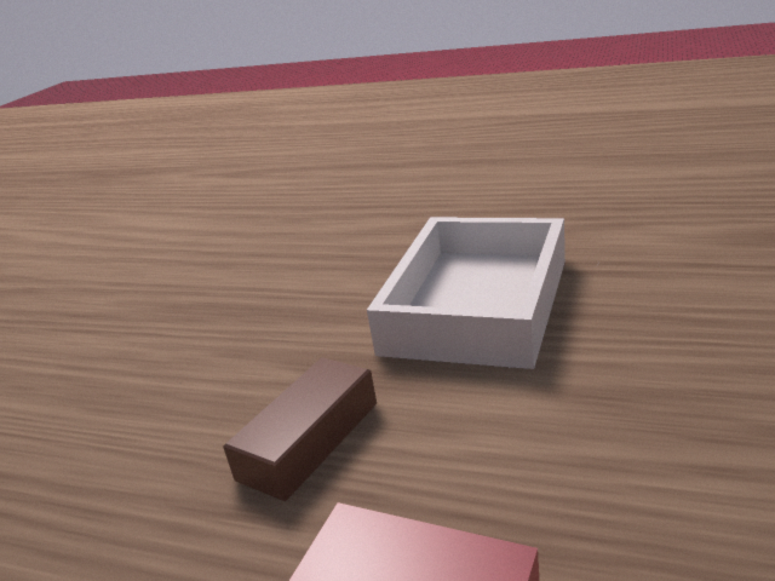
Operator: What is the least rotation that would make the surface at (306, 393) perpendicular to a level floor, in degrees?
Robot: 90
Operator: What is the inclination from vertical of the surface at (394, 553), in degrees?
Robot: 90
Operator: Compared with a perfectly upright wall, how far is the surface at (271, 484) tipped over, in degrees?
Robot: 0
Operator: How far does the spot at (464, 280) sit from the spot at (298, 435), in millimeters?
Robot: 116
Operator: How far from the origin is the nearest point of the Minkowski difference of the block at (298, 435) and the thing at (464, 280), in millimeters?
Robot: 24
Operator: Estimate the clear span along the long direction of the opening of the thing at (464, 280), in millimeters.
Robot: 71
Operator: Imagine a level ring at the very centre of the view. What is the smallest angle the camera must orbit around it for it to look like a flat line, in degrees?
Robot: 28
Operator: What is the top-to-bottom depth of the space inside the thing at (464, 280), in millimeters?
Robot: 16
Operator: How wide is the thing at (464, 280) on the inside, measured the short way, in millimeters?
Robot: 50
